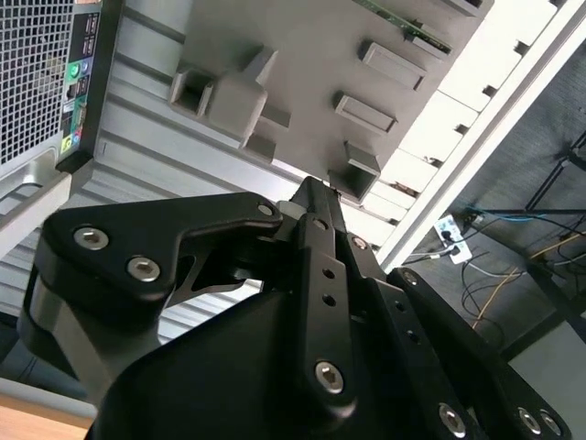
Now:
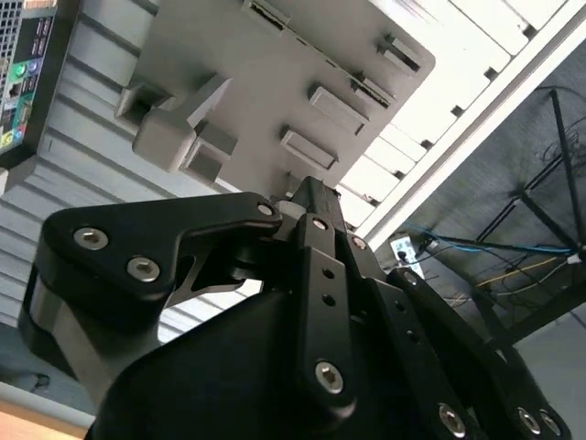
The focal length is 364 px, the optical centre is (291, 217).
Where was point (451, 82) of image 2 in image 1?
[513, 16]
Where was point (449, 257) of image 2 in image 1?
[496, 231]
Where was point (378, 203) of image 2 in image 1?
[441, 163]
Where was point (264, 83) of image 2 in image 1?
[313, 50]
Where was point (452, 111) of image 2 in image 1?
[515, 49]
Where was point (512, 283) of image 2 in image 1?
[568, 251]
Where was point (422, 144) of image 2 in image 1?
[485, 91]
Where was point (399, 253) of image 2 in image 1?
[443, 233]
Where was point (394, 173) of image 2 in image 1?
[456, 129]
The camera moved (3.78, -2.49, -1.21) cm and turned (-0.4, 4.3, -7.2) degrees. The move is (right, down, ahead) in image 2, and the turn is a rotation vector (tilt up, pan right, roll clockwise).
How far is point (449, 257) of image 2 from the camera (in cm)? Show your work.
Match in image 1: (496, 231)
Lens distortion: small
With the camera's turn undone = (496, 231) rotated by (0.4, -4.3, 7.2) degrees = (458, 251)
Parallax in x = 458 - 449 = 9 px, too small to triangulate
Depth by eye ≈ 139.8 cm
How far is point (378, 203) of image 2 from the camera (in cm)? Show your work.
Match in image 1: (441, 163)
Lens distortion: small
With the camera's turn undone = (441, 163) rotated by (0.4, -4.3, 7.2) degrees = (416, 179)
Parallax in x = 416 - 378 = 38 px
Pixels from centre = 416 - 291 = 125 px
Depth = (focal length × move right - pixels from centre × move ahead) / parallax = (364 × 3.78 - 125 × (-1.21)) / 38 = (1375.92 - (-151.25)) / 38 = 1527.17 / 38 = 40.2 cm
